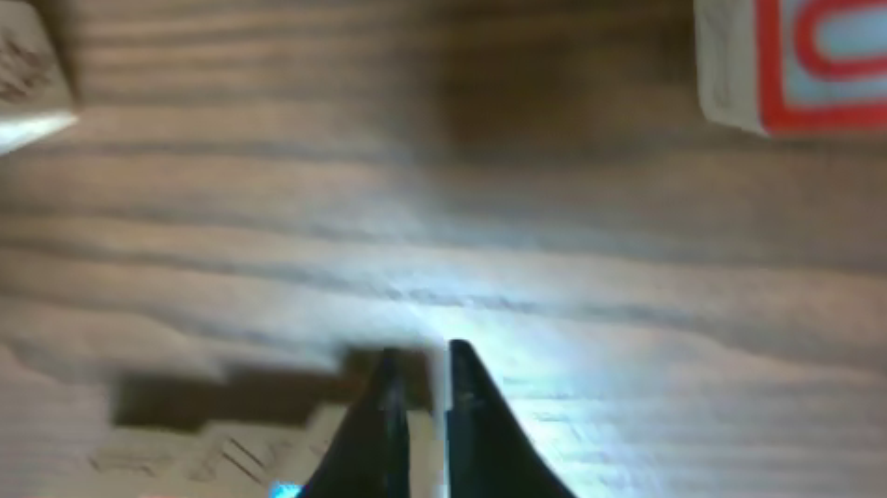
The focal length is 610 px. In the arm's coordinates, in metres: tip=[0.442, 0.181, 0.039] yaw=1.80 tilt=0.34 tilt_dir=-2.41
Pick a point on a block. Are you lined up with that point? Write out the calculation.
Block: at (837, 4)
Spot straight below the gripper: (442, 302)
Gap right in the picture ≈ 0.062 m
Gap up in the picture ≈ 0.060 m
Picture right, in the arm's axes = (cos(yaw), sin(yaw)) = (cos(1.80), sin(1.80)) = (-0.227, 0.974)
Picture up, in the arm's axes = (-sin(yaw), cos(yaw)) = (-0.974, -0.227)
Move = gap right * picture right + gap up * picture up = 0.062 * (-0.227, 0.974) + 0.060 * (-0.974, -0.227) = (-0.073, 0.047) m
Goal = tip + move = (0.442, 0.181) + (-0.073, 0.047) = (0.369, 0.228) m
Distance to move = sqrt((-0.073)^2 + 0.047^2) = 0.087 m
Lined up (within 0.02 m)? 0.087 >= 0.02, so no
